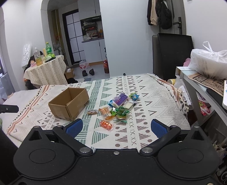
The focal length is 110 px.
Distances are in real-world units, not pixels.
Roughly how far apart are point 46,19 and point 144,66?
88.90 inches

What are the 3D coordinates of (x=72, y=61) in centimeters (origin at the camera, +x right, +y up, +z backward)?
(-156.9, 115.4, -344.0)

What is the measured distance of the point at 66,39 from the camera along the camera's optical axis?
2.994 m

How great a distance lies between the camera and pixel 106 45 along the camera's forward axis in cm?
162.1

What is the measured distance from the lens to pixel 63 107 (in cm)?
46.1

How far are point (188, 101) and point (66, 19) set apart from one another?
3.906 m

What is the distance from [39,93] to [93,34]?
2.607 meters

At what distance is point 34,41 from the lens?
56.66 inches

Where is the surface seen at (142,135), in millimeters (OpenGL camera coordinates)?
(103, -163, -385)

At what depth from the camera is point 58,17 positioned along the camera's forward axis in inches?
98.51

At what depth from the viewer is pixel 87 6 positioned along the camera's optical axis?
2.155 m

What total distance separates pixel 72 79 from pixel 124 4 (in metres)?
1.628

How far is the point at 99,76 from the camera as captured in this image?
2214 mm

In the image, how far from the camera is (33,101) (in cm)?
78.2

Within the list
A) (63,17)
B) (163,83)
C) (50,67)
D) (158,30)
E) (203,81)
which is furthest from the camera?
(63,17)

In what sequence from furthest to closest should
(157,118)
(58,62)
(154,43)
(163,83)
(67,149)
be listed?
1. (58,62)
2. (154,43)
3. (163,83)
4. (157,118)
5. (67,149)

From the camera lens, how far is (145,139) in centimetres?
36.3

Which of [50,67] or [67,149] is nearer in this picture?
[67,149]

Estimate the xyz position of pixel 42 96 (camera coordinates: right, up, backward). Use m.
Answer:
(-0.710, -0.029, -0.836)

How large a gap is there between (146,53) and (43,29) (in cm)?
201.4

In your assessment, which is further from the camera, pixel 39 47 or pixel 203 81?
pixel 39 47

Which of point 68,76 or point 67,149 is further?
point 68,76

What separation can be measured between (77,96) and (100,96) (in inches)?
7.60
